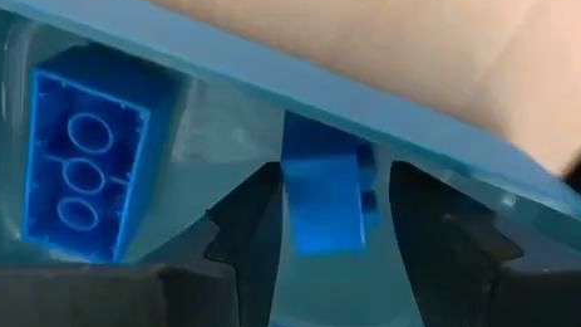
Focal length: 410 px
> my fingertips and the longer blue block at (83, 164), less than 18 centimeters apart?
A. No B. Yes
B. Yes
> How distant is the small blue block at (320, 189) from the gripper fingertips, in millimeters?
12 millimeters
